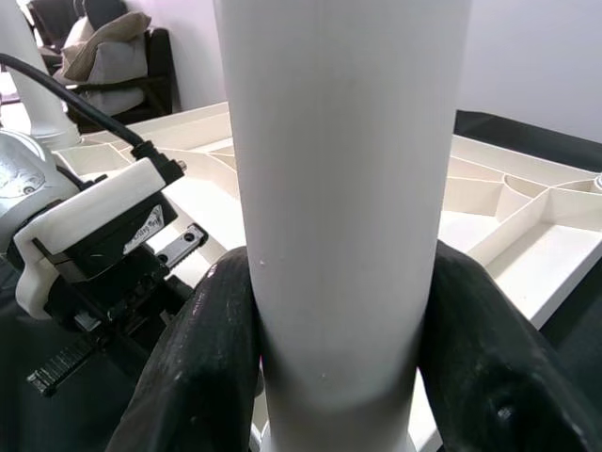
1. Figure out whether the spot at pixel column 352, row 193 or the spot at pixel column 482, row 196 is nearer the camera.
The spot at pixel column 352, row 193, I think.
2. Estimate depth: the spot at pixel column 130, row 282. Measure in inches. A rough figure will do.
That's 7 inches.
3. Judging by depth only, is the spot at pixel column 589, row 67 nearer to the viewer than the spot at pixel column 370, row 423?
Nope.
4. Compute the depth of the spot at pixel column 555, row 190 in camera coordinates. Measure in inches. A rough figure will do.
11 inches.
